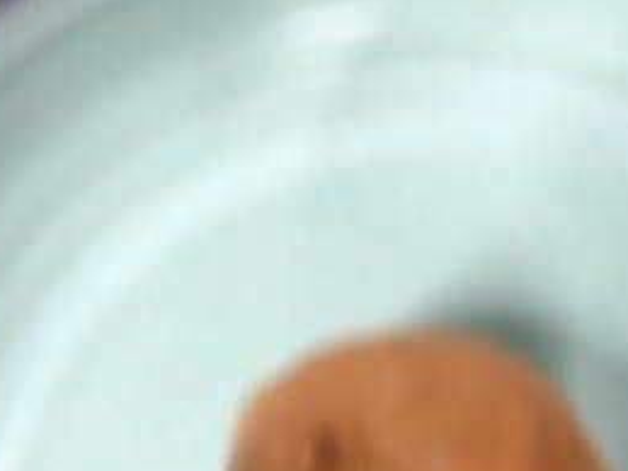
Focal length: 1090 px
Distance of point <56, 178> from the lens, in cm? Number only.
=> 17
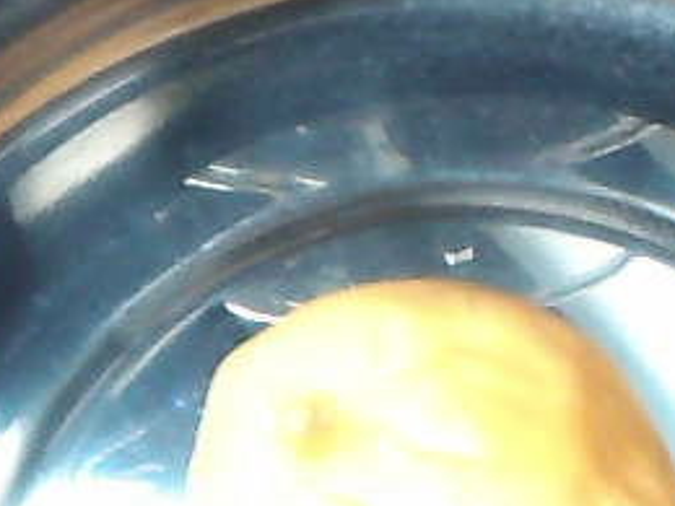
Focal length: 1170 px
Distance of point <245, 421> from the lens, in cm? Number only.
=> 11
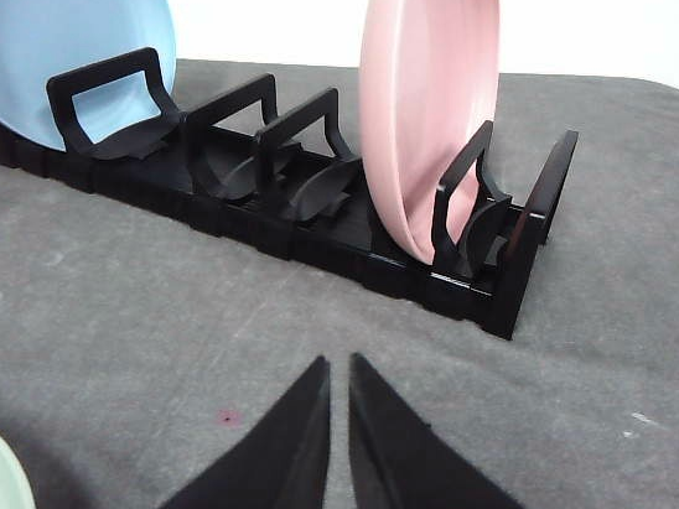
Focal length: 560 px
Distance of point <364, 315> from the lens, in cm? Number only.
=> 31
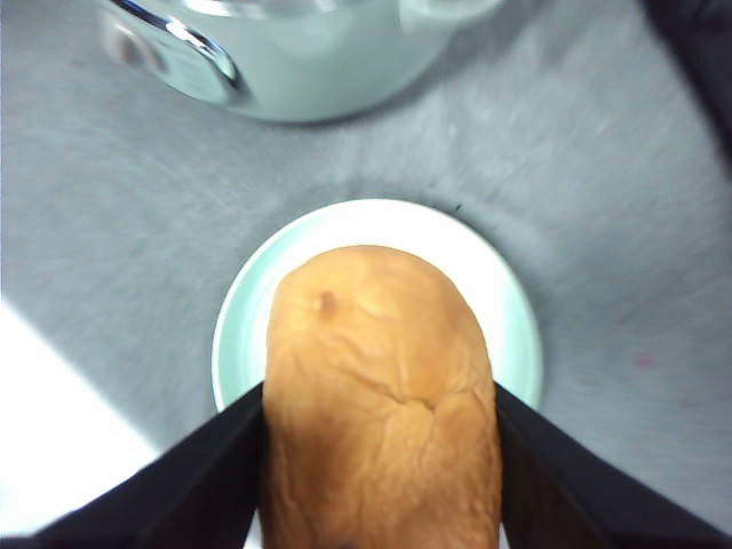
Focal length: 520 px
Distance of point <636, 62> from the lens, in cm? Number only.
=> 38
